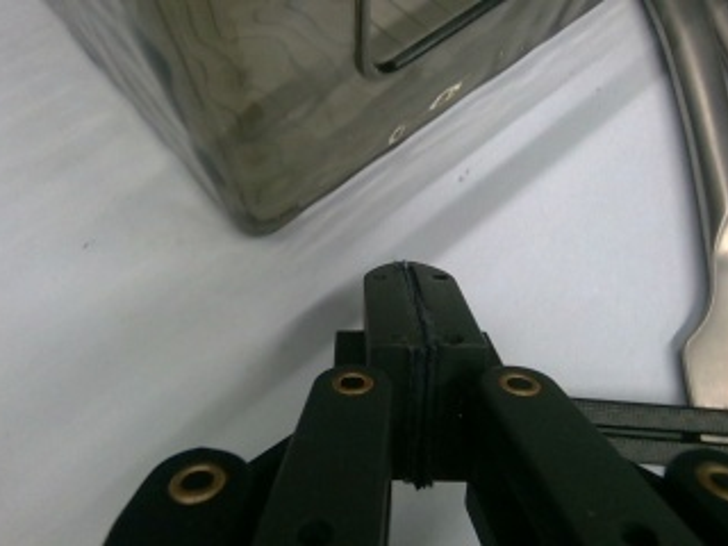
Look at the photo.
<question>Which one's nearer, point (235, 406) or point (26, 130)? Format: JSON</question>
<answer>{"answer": "point (235, 406)"}</answer>
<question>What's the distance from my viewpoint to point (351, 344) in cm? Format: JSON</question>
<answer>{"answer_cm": 9}</answer>
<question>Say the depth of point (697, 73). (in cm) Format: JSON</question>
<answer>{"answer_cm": 14}</answer>
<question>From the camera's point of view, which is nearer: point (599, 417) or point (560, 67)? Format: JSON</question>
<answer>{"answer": "point (599, 417)"}</answer>
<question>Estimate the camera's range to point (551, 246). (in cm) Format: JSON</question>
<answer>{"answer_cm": 12}</answer>
